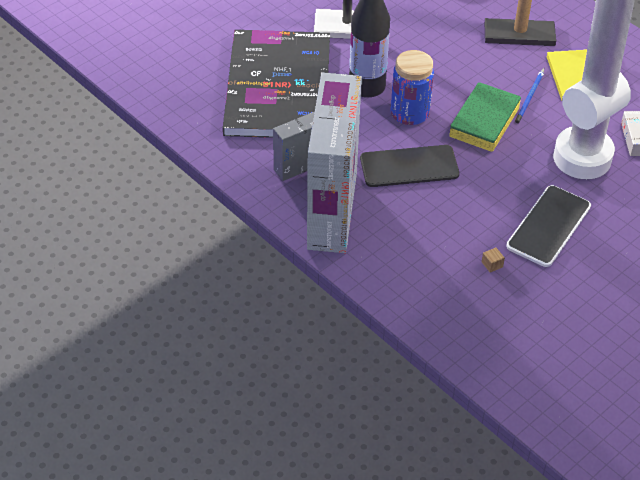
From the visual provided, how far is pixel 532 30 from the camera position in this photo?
7.238 feet

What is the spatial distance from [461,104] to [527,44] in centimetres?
18.7

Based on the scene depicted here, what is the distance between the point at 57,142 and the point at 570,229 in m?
1.507

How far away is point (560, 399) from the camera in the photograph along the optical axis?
1741 mm

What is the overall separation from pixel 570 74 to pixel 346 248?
0.525 metres

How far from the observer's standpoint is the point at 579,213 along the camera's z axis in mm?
1947

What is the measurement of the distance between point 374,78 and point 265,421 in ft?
2.618

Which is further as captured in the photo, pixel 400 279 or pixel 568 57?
pixel 568 57

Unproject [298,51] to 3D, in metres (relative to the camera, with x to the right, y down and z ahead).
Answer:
(-0.035, -0.308, 2.159)

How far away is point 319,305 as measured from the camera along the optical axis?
9.038 ft

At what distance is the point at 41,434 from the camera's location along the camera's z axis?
2540mm

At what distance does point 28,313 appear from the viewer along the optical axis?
273.1 centimetres

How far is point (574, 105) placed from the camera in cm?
192.2

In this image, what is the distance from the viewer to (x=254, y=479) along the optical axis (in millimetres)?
2482

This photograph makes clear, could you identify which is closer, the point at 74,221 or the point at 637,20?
the point at 74,221

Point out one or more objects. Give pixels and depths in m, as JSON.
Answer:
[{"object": "block", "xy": [493, 260], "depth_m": 1.867}, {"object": "book", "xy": [273, 79], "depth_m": 2.114}]

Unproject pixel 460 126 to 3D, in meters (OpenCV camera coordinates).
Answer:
(0.217, -0.175, 2.038)

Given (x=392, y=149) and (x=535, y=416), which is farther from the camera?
(x=392, y=149)
